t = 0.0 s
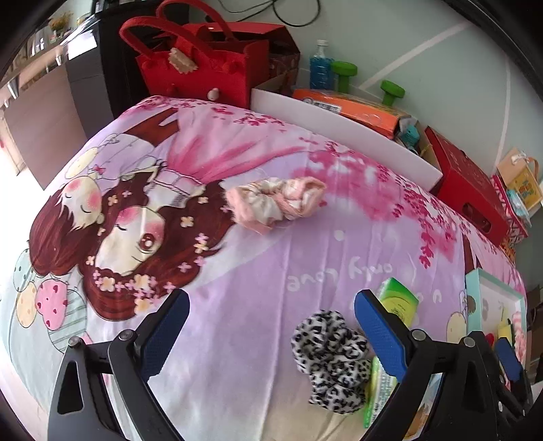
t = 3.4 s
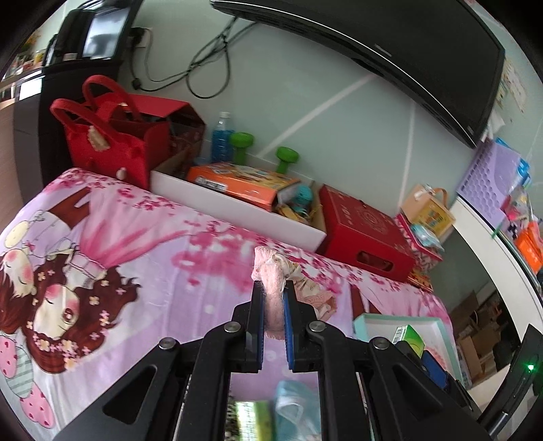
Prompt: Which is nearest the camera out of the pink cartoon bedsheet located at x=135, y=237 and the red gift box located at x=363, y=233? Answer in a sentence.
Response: Of the pink cartoon bedsheet located at x=135, y=237 and the red gift box located at x=363, y=233, the camera is closer to the pink cartoon bedsheet.

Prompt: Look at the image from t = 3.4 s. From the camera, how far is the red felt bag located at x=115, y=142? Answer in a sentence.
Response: The estimated depth of the red felt bag located at x=115, y=142 from the camera is 32.0 centimetres.

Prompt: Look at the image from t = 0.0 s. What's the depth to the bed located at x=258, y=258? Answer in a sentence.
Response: The distance between the lens and the bed located at x=258, y=258 is 19.4 centimetres.

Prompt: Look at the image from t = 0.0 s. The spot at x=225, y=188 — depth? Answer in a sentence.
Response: From the lens, the spot at x=225, y=188 is about 23.3 centimetres away.

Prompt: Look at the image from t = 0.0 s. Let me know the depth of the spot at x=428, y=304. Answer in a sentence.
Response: Measured from the camera, the spot at x=428, y=304 is 19.2 centimetres away.

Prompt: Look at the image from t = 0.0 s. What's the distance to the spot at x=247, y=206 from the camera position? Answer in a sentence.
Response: Measured from the camera, the spot at x=247, y=206 is 18.6 centimetres away.

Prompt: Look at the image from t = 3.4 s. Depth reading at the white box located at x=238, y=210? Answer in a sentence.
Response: The distance between the lens and the white box located at x=238, y=210 is 42.6 centimetres.

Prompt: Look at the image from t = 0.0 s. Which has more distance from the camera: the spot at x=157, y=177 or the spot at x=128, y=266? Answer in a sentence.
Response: Out of the spot at x=128, y=266 and the spot at x=157, y=177, the one further from the camera is the spot at x=157, y=177.

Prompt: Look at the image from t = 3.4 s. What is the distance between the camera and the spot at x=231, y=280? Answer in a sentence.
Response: Measured from the camera, the spot at x=231, y=280 is 31.4 centimetres away.

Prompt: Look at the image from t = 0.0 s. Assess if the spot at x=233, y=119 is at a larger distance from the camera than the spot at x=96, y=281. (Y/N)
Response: Y.

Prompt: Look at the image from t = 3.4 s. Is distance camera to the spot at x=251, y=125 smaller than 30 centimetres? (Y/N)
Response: N.

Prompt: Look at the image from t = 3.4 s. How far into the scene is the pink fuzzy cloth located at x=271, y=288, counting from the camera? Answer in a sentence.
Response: The range from the camera to the pink fuzzy cloth located at x=271, y=288 is 11.6 centimetres.

